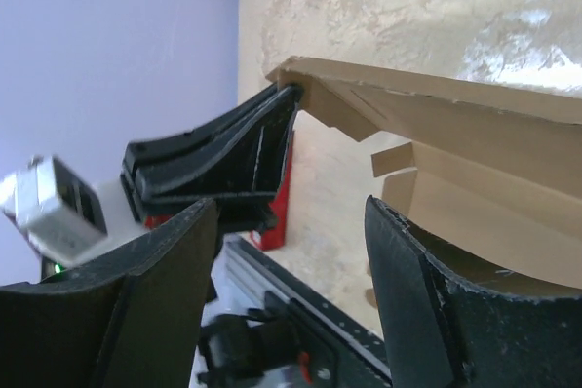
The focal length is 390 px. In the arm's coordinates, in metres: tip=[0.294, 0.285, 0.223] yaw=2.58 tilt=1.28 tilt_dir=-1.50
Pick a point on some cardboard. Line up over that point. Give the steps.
Cardboard: at (493, 174)
Where the gripper would land: (559, 189)
Gap right in the picture ≈ -0.050 m
Gap up in the picture ≈ 0.009 m
Picture right, in the arm's axes = (cos(yaw), sin(yaw)) = (cos(2.58), sin(2.58)) = (-0.846, 0.533)
Picture up, in the arm's axes = (-sin(yaw), cos(yaw)) = (-0.533, -0.846)
Move = gap right × picture right + gap up × picture up = -0.050 × (-0.846, 0.533) + 0.009 × (-0.533, -0.846) = (0.038, -0.034) m
New position = tip + move = (0.294, 0.285) + (0.038, -0.034) = (0.332, 0.251) m
Distance to move = √(0.038² + (-0.034)²) = 0.051 m
Lined up already (within 0.02 m)? 0.051 ≥ 0.02, so no
